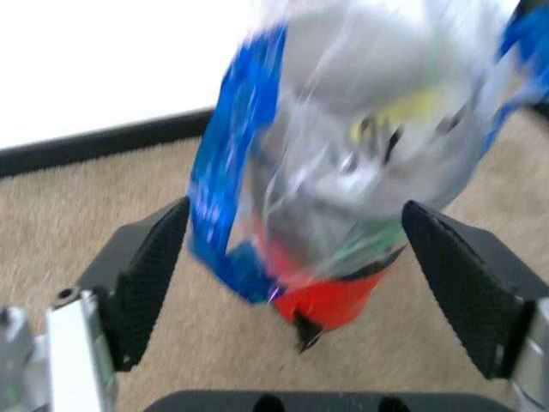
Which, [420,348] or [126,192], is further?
[126,192]

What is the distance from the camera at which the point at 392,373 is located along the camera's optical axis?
40.2 cm

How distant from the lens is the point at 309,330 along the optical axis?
39.4 centimetres

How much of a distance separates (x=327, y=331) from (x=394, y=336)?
10.4cm

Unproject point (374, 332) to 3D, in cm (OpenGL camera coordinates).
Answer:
(15.6, -14.2, -43.0)

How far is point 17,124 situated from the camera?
1.642 ft

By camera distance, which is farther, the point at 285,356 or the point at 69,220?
the point at 69,220

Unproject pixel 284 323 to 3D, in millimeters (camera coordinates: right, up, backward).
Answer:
(18, -133, -437)

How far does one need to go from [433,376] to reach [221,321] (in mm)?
318

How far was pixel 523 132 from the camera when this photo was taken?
0.654m

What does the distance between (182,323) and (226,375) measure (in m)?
0.095

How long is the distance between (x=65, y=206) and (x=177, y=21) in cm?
33.4

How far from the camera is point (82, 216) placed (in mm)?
516

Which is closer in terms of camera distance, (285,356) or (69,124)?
(285,356)

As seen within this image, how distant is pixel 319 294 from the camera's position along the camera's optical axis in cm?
33.7

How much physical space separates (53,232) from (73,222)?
0.105 ft

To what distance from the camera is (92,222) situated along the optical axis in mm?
512

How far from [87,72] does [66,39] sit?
0.047m

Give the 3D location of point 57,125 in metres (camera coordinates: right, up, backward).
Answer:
(-0.406, 0.118, -0.520)

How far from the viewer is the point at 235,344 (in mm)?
422

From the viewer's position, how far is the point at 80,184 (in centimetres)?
55.0
